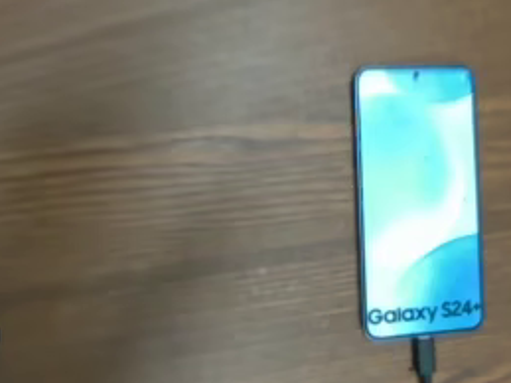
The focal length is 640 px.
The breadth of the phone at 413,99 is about 0.073 m.
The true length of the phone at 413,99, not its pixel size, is 0.156 m.
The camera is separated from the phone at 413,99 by 0.379 m.
